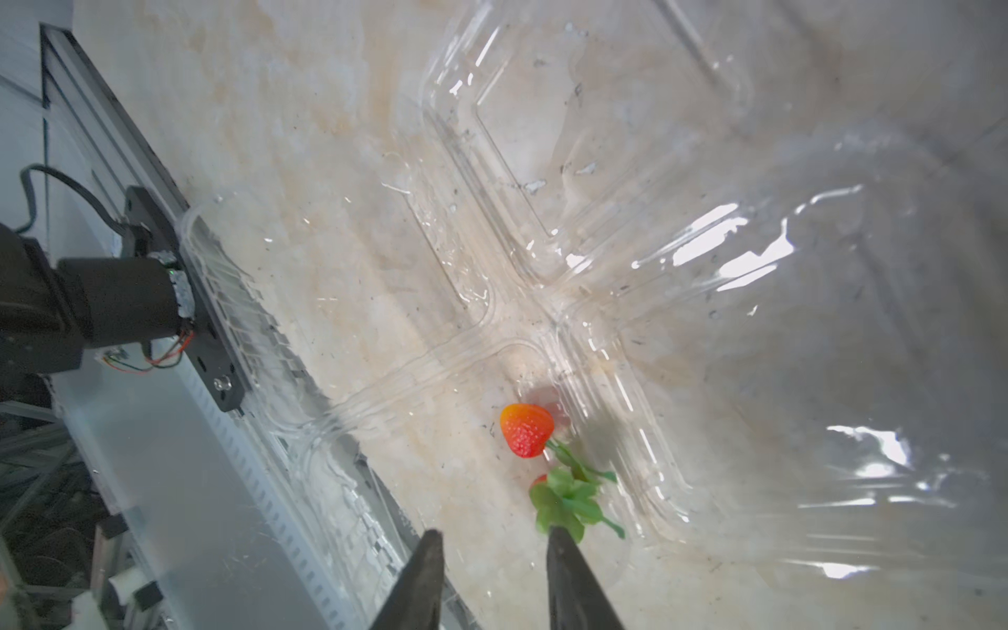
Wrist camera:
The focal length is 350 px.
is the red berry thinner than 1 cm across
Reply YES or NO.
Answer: NO
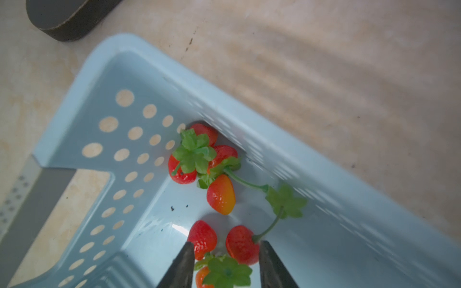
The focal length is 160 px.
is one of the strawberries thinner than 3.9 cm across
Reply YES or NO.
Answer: YES
